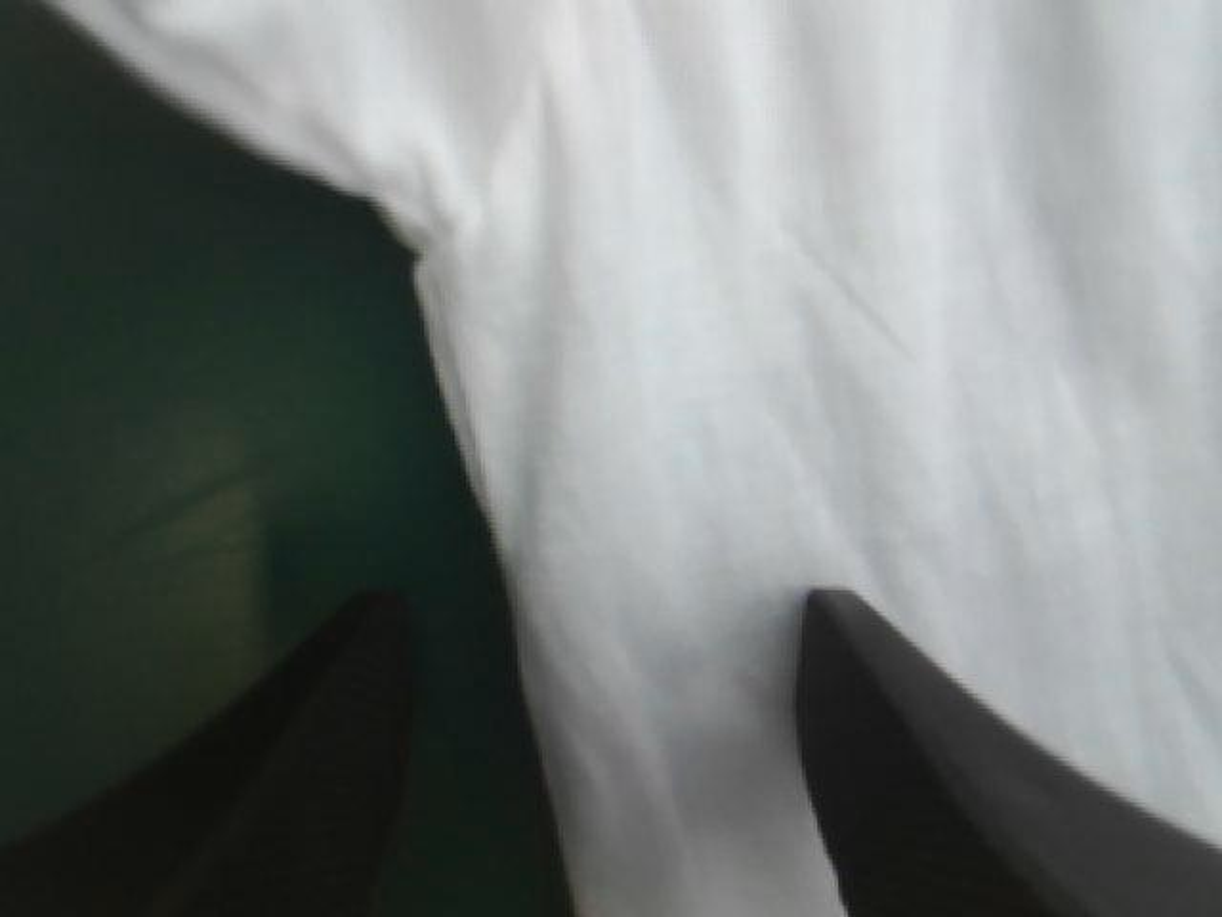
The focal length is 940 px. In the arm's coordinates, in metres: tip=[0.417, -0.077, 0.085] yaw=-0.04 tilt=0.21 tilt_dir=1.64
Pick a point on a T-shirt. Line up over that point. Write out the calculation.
T-shirt: at (812, 291)
Going straight down, the gripper lands at: (615, 659)
Gap right in the picture: about 0.024 m
Gap up in the picture: about 0.046 m
Picture right, in the arm's axes = (cos(yaw), sin(yaw)) = (cos(-0.04), sin(-0.04)) = (0.999, -0.040)
Picture up, in the arm's axes = (-sin(yaw), cos(yaw)) = (0.040, 0.999)
Move = gap right * picture right + gap up * picture up = 0.024 * (0.999, -0.040) + 0.046 * (0.040, 0.999) = (0.026, 0.045) m
Target = tip + move = (0.417, -0.077) + (0.026, 0.045) = (0.443, -0.032) m
Length of the move = sqrt(0.026^2 + 0.045^2) = 0.052 m
Lined up to begin with (within 0.02 m)? 0.052 >= 0.02, so no
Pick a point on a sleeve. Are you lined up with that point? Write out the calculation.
Sleeve: at (388, 100)
Going straight down, the gripper lands at: (615, 659)
Gap right in the picture: about -0.024 m
Gap up in the picture: about 0.068 m
Picture right, in the arm's axes = (cos(yaw), sin(yaw)) = (cos(-0.04), sin(-0.04)) = (0.999, -0.040)
Picture up, in the arm's axes = (-sin(yaw), cos(yaw)) = (0.040, 0.999)
Move = gap right * picture right + gap up * picture up = -0.024 * (0.999, -0.040) + 0.068 * (0.040, 0.999) = (-0.021, 0.069) m
Target = tip + move = (0.417, -0.077) + (-0.021, 0.069) = (0.396, -0.008) m
Length of the move = sqrt((-0.021)^2 + 0.069^2) = 0.072 m
Lined up (within 0.02 m)? 0.072 >= 0.02, so no
